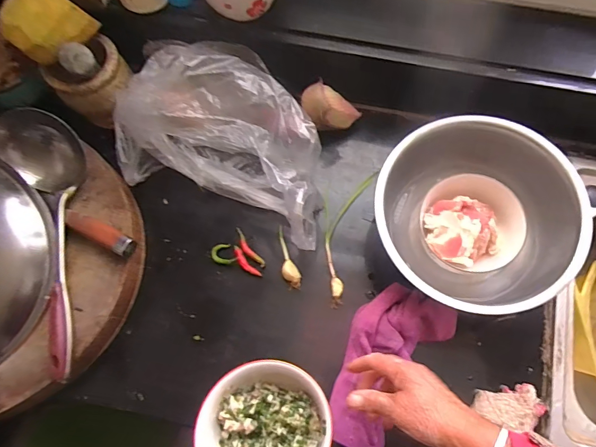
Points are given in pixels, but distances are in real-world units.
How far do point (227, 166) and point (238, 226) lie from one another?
0.097 m

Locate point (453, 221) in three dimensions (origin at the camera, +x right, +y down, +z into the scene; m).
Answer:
(0.205, -0.002, 0.486)

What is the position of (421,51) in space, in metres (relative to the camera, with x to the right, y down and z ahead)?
(0.200, -0.269, 0.624)

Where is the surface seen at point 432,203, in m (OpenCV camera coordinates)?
(0.187, -0.025, 0.518)

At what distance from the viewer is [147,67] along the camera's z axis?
1.844 feet

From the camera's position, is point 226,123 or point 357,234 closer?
point 226,123

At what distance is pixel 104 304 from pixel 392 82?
54.5cm

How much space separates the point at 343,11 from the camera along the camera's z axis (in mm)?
600

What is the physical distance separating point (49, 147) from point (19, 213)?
0.100 metres

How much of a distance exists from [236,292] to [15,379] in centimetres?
28.3

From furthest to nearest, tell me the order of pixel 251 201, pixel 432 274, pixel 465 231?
1. pixel 251 201
2. pixel 432 274
3. pixel 465 231

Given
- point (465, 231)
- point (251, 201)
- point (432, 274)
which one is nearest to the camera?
point (465, 231)

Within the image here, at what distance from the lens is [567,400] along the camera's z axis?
0.448 m

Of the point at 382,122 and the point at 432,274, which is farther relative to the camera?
the point at 382,122

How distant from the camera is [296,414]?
0.373m

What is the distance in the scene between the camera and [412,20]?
1.973ft

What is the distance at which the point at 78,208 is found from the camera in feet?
1.886

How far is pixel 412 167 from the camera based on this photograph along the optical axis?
52.5cm

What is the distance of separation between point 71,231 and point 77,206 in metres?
0.039

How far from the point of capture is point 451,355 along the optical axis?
0.503m

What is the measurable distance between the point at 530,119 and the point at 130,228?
0.672 metres

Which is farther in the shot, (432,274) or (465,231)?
(432,274)

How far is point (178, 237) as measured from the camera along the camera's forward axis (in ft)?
1.975
